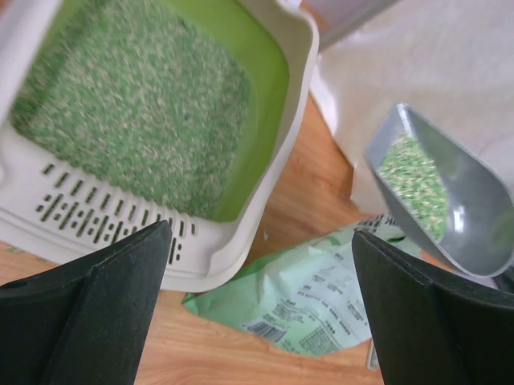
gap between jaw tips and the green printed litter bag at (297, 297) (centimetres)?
22.8
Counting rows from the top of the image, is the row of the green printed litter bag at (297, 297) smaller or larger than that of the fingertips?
larger
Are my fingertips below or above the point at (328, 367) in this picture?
above
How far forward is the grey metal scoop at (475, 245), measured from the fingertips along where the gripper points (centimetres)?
4.1
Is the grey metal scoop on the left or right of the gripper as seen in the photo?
right
